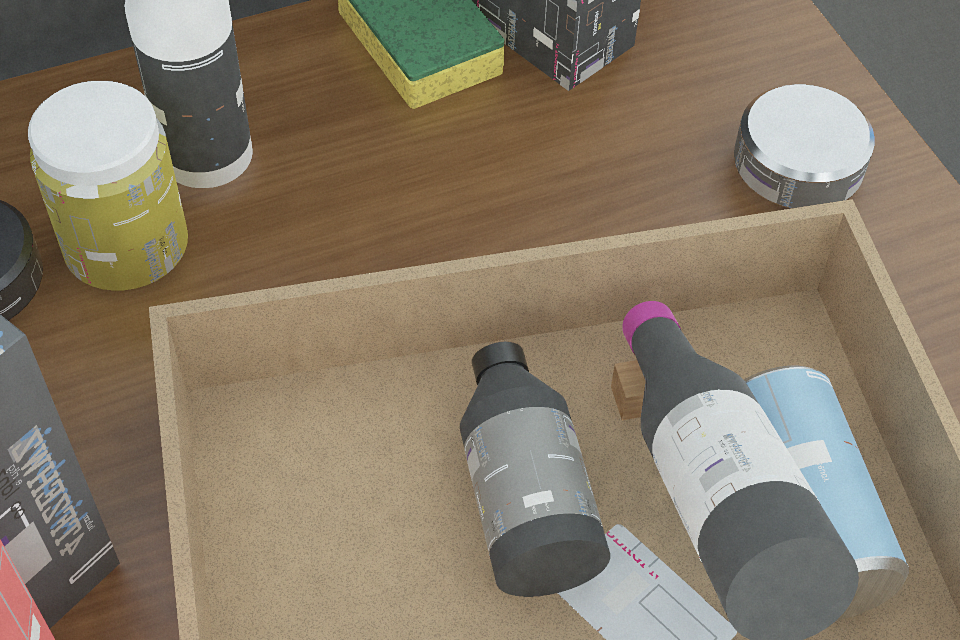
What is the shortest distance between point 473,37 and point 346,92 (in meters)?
0.09

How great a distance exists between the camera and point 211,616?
0.74 m

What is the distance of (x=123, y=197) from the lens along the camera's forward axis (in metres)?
0.79

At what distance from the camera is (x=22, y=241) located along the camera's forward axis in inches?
33.06

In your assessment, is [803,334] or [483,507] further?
[803,334]

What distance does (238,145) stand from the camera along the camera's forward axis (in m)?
0.90

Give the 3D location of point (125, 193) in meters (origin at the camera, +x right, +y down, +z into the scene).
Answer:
(-0.197, -0.070, 0.793)

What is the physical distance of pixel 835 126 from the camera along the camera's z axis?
0.91 m

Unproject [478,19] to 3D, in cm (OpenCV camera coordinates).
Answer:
(-0.1, -20.3, 96.3)

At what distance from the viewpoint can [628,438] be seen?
80.6cm

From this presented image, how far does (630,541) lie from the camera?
76.7 cm

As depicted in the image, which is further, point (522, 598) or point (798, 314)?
point (798, 314)

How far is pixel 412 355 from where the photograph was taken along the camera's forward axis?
836 mm

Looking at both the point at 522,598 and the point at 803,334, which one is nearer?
the point at 522,598

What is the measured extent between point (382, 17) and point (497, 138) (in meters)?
0.12

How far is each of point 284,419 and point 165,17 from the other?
23.6cm

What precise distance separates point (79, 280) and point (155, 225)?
0.245 feet
